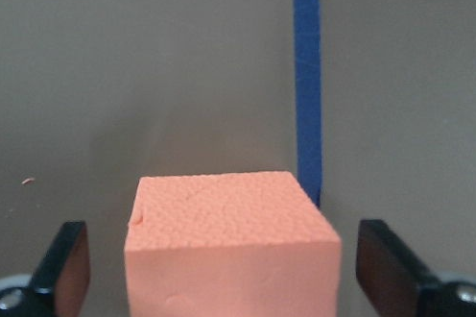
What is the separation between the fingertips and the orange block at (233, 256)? 3.7 centimeters in a straight line.
